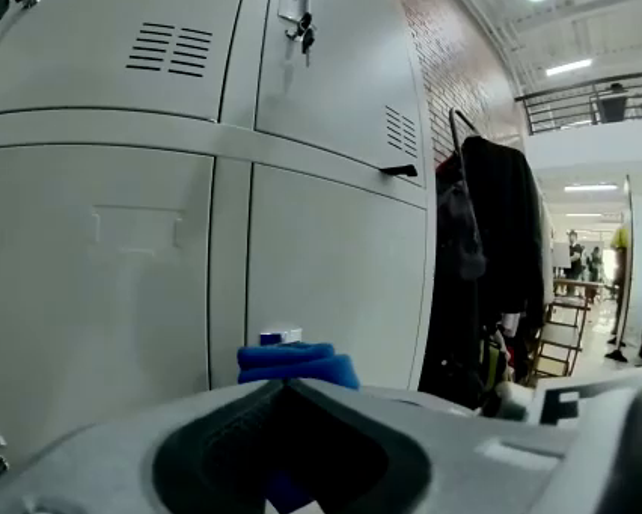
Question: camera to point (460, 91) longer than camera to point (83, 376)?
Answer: yes

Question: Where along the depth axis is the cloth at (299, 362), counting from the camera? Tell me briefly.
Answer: Around 14cm.

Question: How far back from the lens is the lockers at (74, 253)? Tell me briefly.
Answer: 10cm.

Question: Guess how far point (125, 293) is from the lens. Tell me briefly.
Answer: The camera is 13cm from point (125, 293).

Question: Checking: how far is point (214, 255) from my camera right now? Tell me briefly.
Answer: Close to 17cm.

